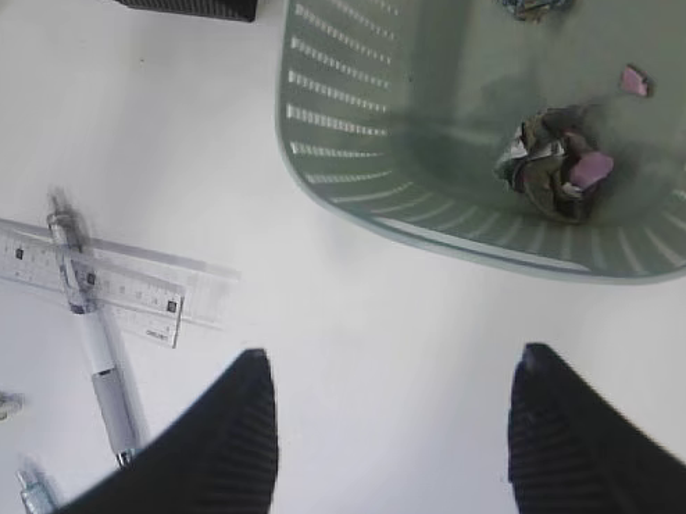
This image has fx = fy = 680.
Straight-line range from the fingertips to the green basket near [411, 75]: 20 centimeters.
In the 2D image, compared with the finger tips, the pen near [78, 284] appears higher.
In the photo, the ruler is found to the left of the gripper.
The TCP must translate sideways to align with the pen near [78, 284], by 15 centimeters to the left.
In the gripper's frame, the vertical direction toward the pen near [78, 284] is down.
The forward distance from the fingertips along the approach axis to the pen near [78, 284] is 20 centimeters.
